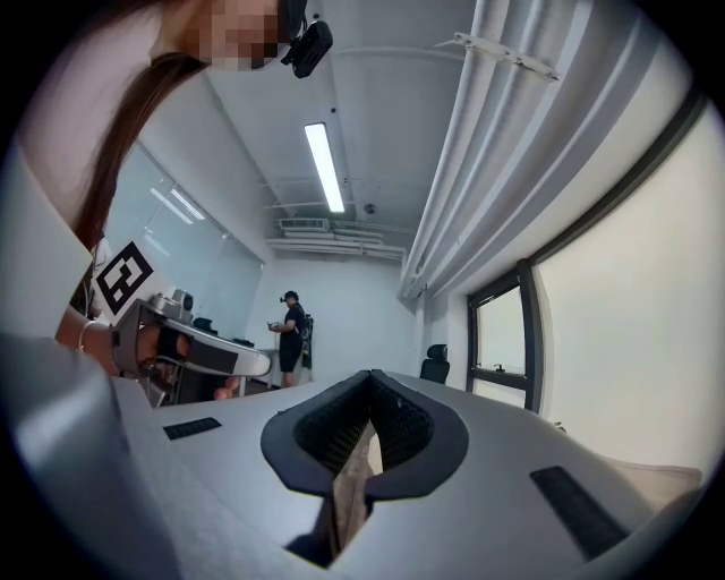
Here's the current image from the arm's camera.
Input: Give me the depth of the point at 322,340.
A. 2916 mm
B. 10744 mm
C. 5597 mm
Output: A. 2916 mm
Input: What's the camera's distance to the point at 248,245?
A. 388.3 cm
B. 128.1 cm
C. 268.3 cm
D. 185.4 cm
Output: C. 268.3 cm
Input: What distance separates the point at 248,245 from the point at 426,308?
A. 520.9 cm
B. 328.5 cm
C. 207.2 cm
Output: B. 328.5 cm
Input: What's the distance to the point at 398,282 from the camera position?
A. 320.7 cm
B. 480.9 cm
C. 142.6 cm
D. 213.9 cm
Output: A. 320.7 cm
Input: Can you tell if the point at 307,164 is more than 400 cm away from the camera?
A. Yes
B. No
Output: B. No
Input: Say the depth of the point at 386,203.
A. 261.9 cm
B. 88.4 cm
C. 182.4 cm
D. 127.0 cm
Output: A. 261.9 cm
